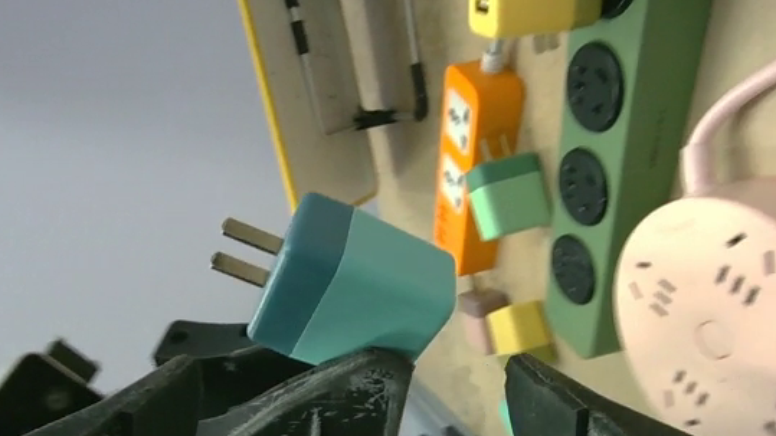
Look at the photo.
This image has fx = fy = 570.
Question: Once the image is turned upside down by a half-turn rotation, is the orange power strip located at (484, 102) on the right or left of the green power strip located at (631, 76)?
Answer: right

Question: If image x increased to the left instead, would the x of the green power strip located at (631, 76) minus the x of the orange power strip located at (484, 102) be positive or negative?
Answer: negative

